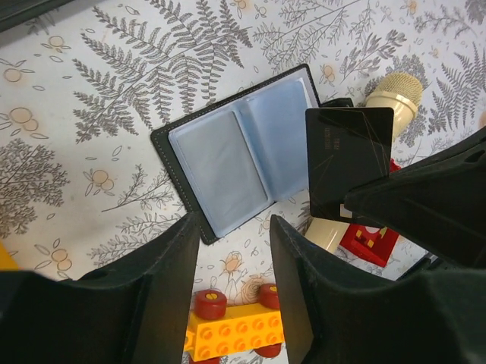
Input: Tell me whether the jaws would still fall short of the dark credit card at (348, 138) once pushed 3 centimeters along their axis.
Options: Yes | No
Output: Yes
